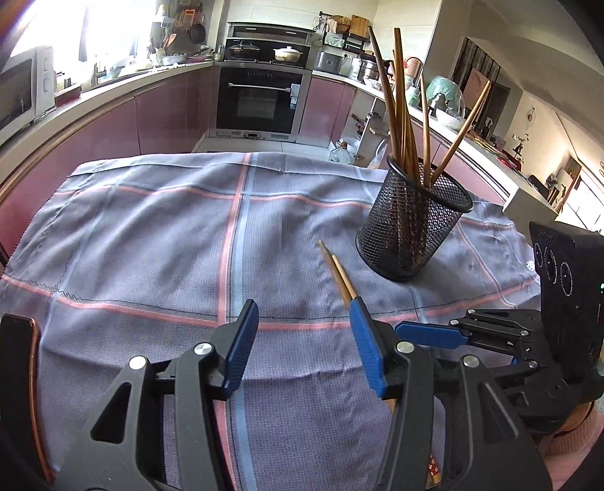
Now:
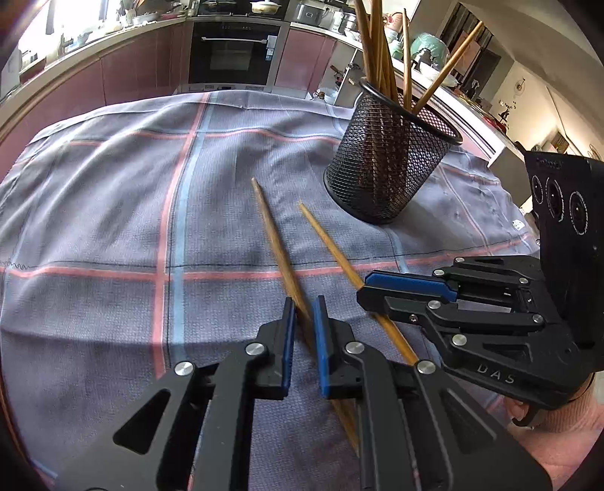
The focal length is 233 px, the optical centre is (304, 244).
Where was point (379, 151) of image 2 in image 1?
[403, 222]
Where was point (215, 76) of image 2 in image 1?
[242, 123]
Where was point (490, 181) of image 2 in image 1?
[504, 226]
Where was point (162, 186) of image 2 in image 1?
[217, 244]
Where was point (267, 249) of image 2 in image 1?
[311, 305]
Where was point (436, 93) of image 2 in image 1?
[452, 140]
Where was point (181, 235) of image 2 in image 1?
[238, 291]
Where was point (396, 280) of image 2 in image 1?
[419, 328]
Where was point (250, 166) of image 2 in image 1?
[293, 231]
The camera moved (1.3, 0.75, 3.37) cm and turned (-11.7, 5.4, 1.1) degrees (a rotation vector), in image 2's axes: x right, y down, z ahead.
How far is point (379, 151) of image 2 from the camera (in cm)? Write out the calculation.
Same point in image 1: (403, 222)
Lens distortion: too large to triangulate
Estimated depth ≈ 14.3 cm
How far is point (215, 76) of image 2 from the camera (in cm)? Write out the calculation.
Same point in image 1: (242, 123)
Lens distortion: too large to triangulate
Estimated depth ≈ 162.0 cm
